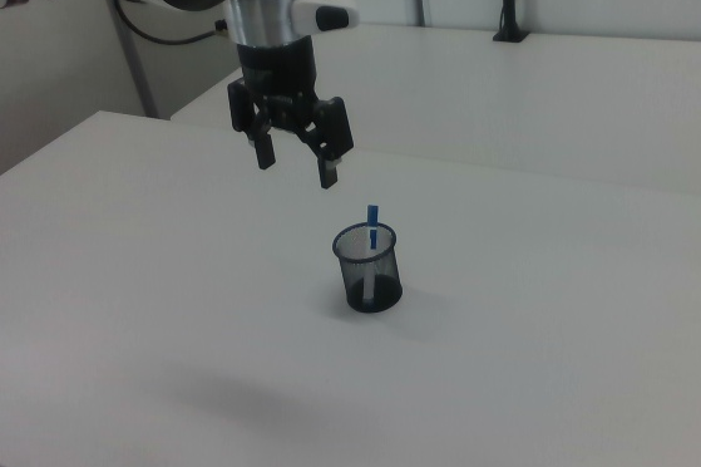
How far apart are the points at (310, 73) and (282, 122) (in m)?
0.07
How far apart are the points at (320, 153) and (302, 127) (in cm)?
3.3
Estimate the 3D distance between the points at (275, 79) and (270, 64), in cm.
1.6
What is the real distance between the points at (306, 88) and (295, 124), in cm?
4.2
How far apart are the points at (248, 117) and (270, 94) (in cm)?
11.1
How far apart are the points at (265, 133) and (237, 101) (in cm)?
5.0
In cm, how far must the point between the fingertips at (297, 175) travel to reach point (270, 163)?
4.3
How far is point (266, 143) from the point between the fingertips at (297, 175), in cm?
5.2
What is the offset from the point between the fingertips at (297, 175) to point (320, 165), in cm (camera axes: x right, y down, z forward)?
3.0, -0.9, -4.7
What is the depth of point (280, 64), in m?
0.75
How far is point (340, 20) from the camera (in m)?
0.74
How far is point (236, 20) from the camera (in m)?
0.72
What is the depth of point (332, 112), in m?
0.77
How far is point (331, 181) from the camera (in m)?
0.82
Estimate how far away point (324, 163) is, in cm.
80.9
